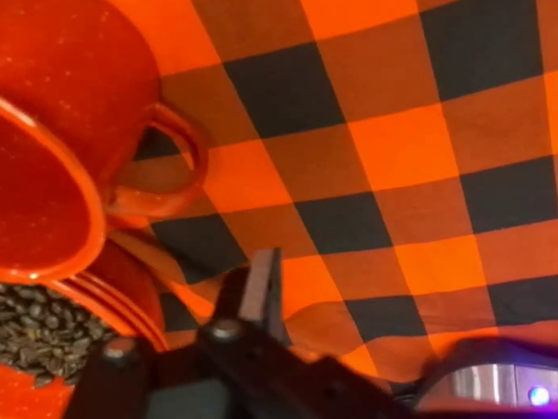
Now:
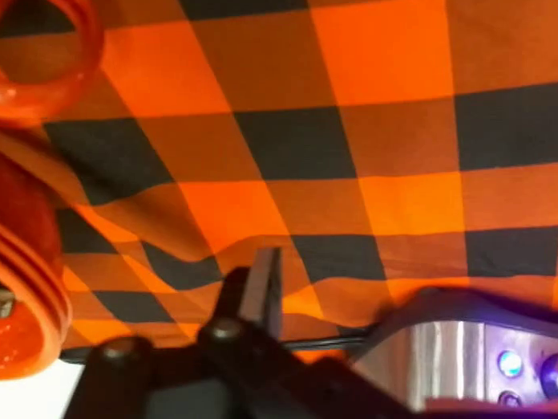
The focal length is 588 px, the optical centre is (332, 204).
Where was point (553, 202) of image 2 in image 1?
[554, 254]
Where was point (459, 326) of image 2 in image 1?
[493, 368]
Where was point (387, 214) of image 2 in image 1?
[421, 275]
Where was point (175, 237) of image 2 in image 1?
hidden
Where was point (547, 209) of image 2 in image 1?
[550, 260]
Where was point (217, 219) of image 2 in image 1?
[284, 291]
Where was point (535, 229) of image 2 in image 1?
[544, 278]
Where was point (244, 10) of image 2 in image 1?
[300, 128]
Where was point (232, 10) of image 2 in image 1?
[291, 129]
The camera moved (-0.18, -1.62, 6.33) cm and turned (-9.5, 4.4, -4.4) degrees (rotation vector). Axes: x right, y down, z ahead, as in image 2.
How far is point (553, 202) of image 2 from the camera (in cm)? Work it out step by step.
In image 1: (554, 254)
Lens distortion: small
Corrected for the turn = (554, 254) rotated by (9.5, -4.4, 4.4) degrees = (503, 171)
Shift in x = 503 - 553 = -50 px
Pixels from centre = 503 - 332 = 171 px
Depth = (focal length * move right - pixels from centre * move ahead) / shift = (588 * (-0.18) - 171 * 6.33) / (-50) = (-105.84 - 1082.43) / (-50) = -1188.27 / (-50) = 23.8 cm
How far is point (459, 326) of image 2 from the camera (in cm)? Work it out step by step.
In image 1: (493, 368)
Lens distortion: small
Corrected for the turn = (493, 368) rotated by (9.5, -4.4, 4.4) degrees = (432, 274)
Shift in y = 274 - 326 = -52 px
Pixels from centre = 274 - 204 = 70 px
Depth = (focal length * move down - pixels from centre * move ahead) / shift = (588 * (-1.62) - 70 * 6.33) / (-52) = (-952.56 - 443.1) / (-52) = -1395.66 / (-52) = 26.8 cm
